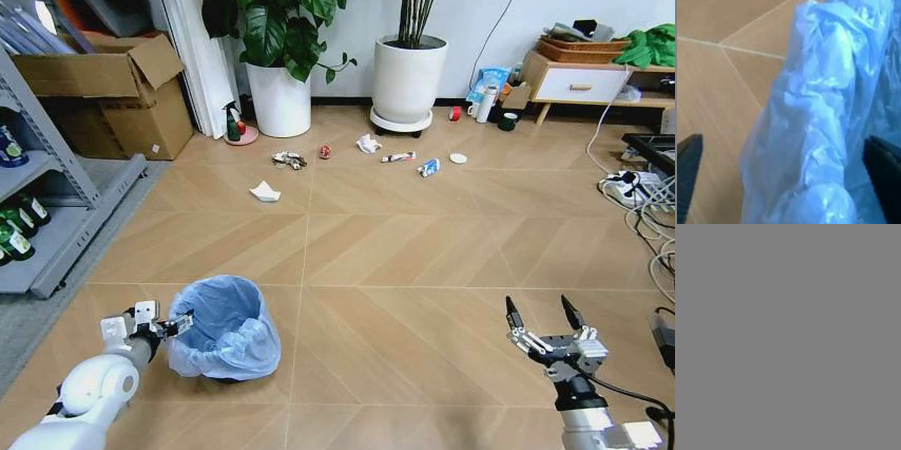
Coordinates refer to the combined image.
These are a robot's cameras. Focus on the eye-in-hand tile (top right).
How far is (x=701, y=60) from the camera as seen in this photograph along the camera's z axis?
417 millimetres

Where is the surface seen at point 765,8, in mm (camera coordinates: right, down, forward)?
(-40, -129, 481)

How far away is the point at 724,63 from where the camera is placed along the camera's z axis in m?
0.419

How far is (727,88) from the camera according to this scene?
39.9 cm

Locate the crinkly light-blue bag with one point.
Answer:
(832,202)

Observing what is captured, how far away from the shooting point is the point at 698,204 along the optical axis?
0.320m

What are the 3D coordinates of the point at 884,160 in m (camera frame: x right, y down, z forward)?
(0.040, 0.016, 0.121)

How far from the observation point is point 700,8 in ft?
1.521

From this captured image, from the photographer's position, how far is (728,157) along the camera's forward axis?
0.352m

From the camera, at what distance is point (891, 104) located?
20.8 centimetres

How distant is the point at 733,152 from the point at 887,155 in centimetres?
26.4

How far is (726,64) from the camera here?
419 millimetres
